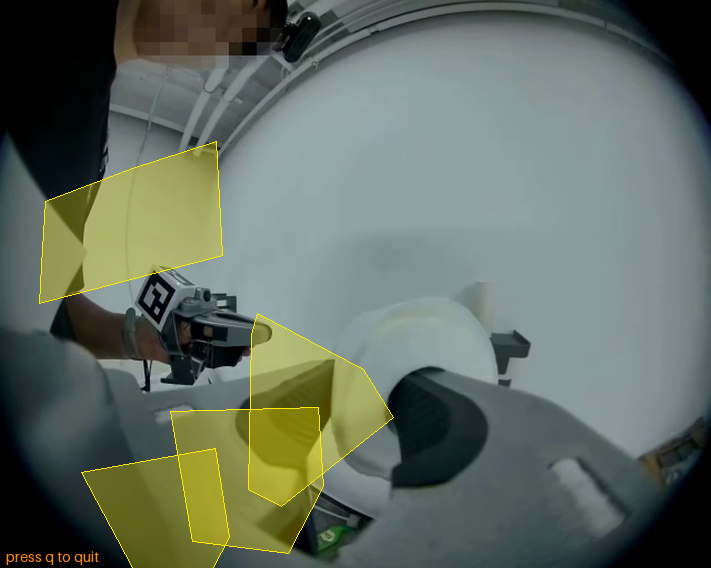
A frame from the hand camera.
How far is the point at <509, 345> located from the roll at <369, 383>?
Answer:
26.5 centimetres
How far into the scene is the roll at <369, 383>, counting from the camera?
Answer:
8.5 centimetres
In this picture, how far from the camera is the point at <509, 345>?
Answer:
20.4 centimetres
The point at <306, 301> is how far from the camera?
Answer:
52.0 centimetres
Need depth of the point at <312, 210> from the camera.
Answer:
51.7 centimetres
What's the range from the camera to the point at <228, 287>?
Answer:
87.3 centimetres
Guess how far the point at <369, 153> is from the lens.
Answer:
41.3 centimetres
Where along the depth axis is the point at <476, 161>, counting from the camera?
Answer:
27.7 centimetres
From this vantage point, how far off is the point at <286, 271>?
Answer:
57.6 centimetres
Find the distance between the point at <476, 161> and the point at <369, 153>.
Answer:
28.5 centimetres
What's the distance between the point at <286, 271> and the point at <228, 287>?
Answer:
61.3 centimetres
